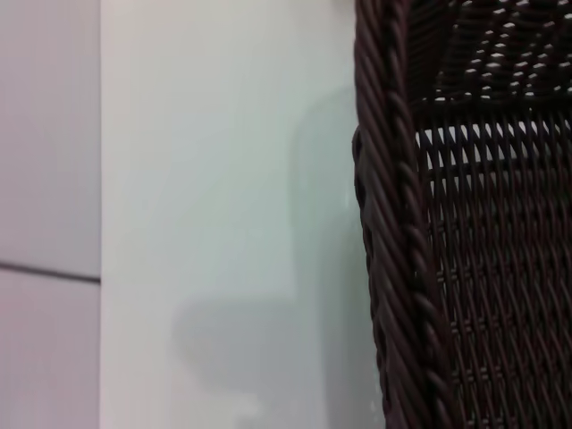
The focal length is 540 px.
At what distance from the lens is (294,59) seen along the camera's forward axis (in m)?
0.369

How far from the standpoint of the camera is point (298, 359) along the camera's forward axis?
0.342 m

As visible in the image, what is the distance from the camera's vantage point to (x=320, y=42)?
0.378 m

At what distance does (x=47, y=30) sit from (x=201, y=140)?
0.107 meters

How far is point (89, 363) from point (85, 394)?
0.017 meters

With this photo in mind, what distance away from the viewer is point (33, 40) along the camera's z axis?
30.7cm

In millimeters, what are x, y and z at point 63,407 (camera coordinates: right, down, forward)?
(-117, 104, 299)

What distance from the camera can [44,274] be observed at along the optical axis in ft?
0.962

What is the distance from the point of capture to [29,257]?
11.20 inches

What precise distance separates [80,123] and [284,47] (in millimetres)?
141

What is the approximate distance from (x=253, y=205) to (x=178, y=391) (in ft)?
0.400

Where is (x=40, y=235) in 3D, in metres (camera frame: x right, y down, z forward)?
(-0.128, 0.010, 0.294)

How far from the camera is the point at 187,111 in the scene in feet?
1.156

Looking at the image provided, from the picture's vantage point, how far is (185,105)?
35.3 cm

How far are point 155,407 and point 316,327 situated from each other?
10.8cm

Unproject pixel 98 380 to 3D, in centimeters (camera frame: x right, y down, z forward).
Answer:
(-10.8, 9.7, 32.7)

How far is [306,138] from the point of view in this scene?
0.364 m
